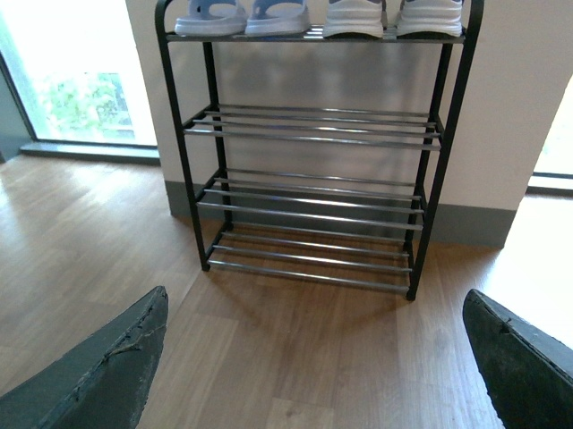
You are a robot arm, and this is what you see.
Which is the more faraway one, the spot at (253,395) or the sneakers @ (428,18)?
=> The spot at (253,395)
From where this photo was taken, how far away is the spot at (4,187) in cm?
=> 137.4 cm
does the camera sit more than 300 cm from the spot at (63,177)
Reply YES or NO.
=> NO
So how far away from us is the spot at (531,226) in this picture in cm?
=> 106.5 cm
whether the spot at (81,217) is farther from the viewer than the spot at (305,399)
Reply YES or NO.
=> YES
